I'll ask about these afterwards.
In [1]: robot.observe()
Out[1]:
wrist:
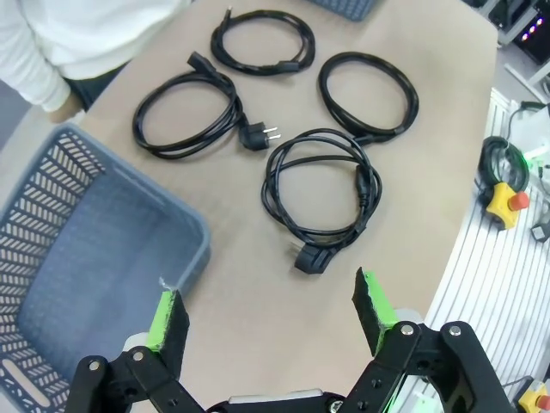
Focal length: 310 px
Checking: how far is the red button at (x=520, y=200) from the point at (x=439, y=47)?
Just about 360 millimetres.
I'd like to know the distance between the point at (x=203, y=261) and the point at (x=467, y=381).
Straight line: 278 millimetres.
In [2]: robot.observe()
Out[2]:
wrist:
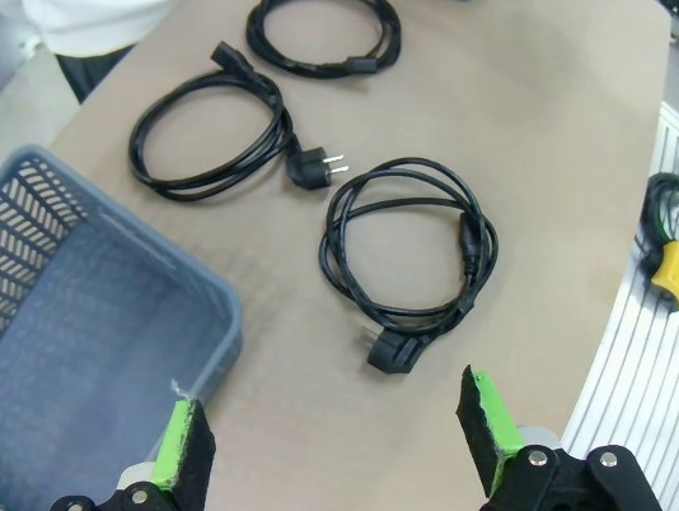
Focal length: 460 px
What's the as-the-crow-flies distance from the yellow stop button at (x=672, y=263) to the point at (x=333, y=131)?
About 522 millimetres, straight-line.
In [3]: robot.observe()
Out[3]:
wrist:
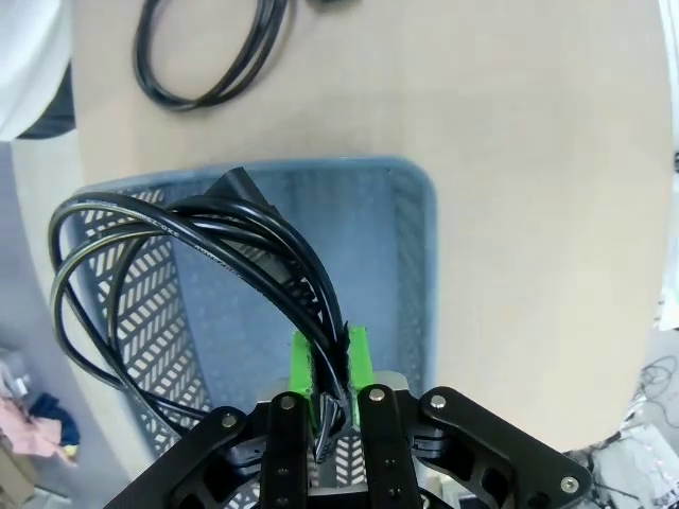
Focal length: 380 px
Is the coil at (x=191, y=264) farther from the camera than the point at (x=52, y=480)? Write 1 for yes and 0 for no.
0
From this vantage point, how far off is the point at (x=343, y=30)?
The depth is 269 millimetres.
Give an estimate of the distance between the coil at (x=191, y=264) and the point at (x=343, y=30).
They're about 243 millimetres apart.
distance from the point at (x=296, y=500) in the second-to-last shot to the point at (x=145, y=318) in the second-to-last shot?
About 203 millimetres apart.
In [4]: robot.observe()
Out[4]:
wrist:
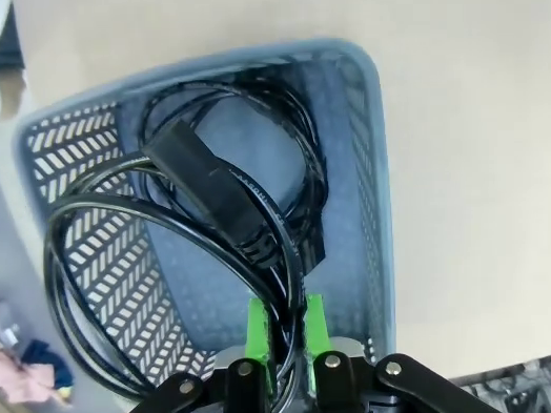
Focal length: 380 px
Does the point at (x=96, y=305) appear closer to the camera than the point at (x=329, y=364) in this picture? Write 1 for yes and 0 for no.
0
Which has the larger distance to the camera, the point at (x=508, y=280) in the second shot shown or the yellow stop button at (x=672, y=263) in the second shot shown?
It would be the yellow stop button at (x=672, y=263) in the second shot shown.
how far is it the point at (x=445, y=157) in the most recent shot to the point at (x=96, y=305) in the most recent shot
My estimate is 307 millimetres.
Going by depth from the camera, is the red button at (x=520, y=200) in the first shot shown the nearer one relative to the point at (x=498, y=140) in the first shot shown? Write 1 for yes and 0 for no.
1
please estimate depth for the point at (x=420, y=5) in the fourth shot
About 253 millimetres from the camera.
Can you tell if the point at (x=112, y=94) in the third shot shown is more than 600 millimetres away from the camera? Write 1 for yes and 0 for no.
0
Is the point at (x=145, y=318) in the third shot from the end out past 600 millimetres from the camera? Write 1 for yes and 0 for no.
0
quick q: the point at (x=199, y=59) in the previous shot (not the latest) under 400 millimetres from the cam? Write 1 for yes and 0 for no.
1
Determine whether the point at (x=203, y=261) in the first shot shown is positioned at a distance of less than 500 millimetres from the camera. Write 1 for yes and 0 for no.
1
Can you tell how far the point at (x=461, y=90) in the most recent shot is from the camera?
It's about 275 millimetres away.
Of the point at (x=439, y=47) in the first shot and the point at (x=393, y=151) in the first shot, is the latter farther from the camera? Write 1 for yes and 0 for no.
0
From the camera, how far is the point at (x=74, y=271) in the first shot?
It's about 360 millimetres away.
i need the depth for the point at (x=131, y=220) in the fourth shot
Around 334 millimetres.
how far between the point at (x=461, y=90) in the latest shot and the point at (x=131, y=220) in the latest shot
306 millimetres or so.
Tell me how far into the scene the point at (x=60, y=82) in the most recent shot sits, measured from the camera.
It's 315 millimetres away.
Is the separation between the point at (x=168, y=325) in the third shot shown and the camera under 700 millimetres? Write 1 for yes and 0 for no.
1
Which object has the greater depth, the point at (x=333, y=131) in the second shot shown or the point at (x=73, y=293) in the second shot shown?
Looks like the point at (x=333, y=131) in the second shot shown.
